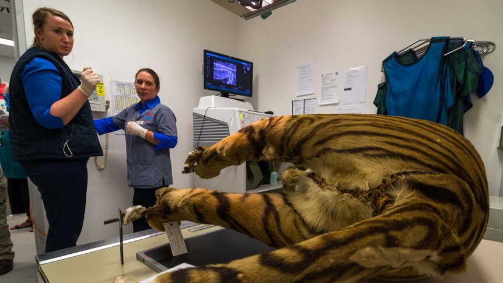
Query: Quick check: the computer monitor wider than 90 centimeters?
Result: no
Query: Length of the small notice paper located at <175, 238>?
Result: ~11 centimeters
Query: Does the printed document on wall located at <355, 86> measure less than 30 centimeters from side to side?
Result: yes
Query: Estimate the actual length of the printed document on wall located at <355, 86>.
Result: ~30 centimeters
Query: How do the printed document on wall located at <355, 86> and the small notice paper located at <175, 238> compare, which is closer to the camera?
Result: the small notice paper
